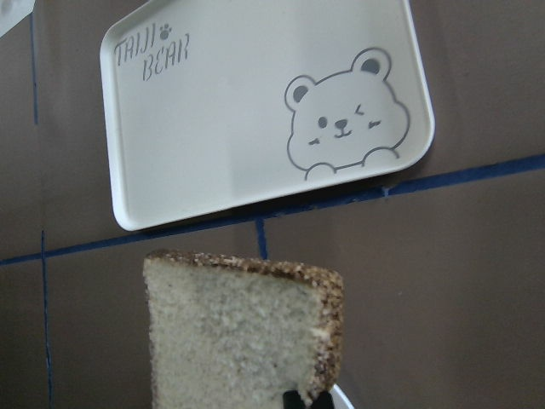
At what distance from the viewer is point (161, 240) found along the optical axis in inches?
17.98

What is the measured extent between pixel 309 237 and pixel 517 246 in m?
0.160

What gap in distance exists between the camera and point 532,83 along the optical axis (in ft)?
0.895

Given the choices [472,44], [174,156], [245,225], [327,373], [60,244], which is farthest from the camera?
[60,244]

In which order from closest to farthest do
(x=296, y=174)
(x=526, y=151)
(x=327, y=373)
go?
1. (x=327, y=373)
2. (x=526, y=151)
3. (x=296, y=174)

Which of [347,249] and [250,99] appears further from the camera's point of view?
[250,99]

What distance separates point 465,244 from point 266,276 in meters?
0.205

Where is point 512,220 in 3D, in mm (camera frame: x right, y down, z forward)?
(167, 12, 275)

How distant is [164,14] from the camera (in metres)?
0.472

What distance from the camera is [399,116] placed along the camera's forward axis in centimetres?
31.7

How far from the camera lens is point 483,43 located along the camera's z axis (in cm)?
29.0

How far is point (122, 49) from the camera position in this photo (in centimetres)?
51.0

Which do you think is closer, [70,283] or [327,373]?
[327,373]

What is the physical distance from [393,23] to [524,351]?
10.46 inches

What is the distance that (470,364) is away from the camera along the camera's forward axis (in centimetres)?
28.4

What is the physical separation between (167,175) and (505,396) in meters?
0.376

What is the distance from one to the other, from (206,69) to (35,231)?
389 millimetres

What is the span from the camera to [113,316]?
0.496 meters

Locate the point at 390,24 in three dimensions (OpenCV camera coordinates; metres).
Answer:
(0.097, -0.148, 0.325)

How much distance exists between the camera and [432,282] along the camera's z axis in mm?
301

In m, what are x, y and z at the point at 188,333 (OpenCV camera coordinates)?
(-0.036, 0.055, 0.167)

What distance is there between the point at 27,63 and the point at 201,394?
0.685m

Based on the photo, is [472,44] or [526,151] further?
[472,44]
